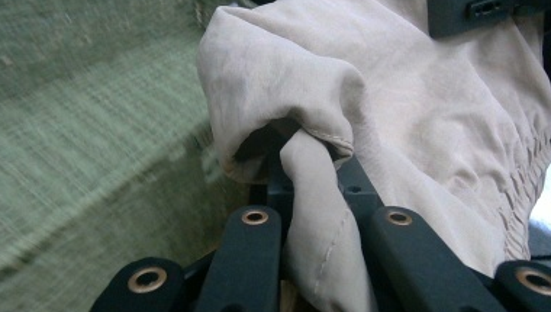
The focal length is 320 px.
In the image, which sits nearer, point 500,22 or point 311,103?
point 311,103

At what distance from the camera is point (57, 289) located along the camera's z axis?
0.21 meters

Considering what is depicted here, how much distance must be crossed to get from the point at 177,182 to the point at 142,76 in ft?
0.54

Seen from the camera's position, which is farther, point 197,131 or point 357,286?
point 197,131

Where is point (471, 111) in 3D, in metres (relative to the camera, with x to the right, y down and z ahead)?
(0.113, -0.026, 0.179)

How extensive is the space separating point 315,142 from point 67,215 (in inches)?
9.42

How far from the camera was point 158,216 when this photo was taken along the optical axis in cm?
25.8

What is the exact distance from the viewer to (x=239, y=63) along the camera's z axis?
10.8cm

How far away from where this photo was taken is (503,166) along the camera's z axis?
17.5 cm

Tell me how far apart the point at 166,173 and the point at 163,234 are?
0.198 ft

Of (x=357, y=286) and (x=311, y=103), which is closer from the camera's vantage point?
(x=357, y=286)

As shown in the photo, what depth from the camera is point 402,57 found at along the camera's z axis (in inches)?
7.10

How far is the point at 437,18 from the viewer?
0.592 ft

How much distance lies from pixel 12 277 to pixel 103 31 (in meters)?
0.27

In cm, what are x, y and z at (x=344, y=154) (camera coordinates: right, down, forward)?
(2.2, 0.0, 10.1)

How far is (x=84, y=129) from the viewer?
1.010ft

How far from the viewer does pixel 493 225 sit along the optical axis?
157 mm

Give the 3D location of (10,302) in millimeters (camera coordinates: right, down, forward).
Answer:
(-172, 95, 204)

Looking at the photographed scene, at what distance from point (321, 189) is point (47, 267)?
233 mm

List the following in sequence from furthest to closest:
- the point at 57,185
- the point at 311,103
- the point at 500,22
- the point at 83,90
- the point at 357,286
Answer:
the point at 83,90 > the point at 57,185 > the point at 500,22 > the point at 311,103 > the point at 357,286

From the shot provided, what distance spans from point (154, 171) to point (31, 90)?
0.549 feet

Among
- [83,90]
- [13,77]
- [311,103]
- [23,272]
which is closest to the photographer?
[311,103]

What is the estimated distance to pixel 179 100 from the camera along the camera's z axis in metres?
0.35
